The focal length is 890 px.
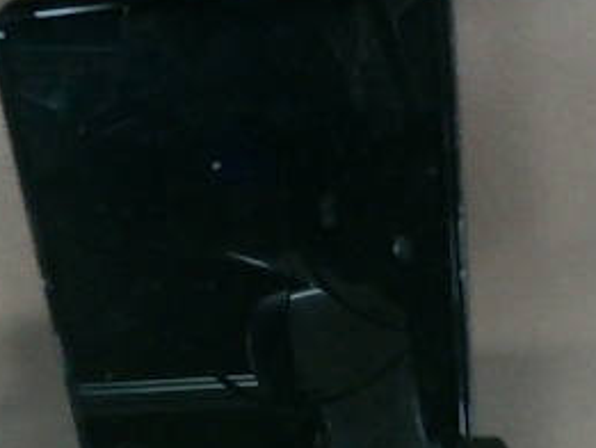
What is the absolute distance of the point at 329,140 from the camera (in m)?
0.139

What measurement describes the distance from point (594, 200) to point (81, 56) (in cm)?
9.2

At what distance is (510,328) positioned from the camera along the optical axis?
0.169 meters

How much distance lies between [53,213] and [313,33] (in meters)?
0.052

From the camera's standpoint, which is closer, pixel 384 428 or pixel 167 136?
pixel 167 136

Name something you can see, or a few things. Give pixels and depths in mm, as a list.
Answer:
- phone [238, 177]: 141 mm

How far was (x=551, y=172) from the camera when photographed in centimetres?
15.6

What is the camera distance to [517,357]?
0.565ft

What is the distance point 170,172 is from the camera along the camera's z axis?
14.0 cm

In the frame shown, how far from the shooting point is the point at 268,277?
5.86 inches

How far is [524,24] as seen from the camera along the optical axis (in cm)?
14.4

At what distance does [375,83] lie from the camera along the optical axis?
0.136 m

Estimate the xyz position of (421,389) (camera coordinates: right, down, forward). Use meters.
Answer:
(0.021, 0.028, 0.158)

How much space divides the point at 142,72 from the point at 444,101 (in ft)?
0.154

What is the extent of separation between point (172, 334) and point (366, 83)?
0.179 feet

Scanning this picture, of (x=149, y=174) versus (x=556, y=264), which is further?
(x=556, y=264)

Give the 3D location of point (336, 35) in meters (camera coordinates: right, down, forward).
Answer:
(0.006, -0.029, 0.132)

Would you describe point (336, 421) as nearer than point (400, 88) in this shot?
No
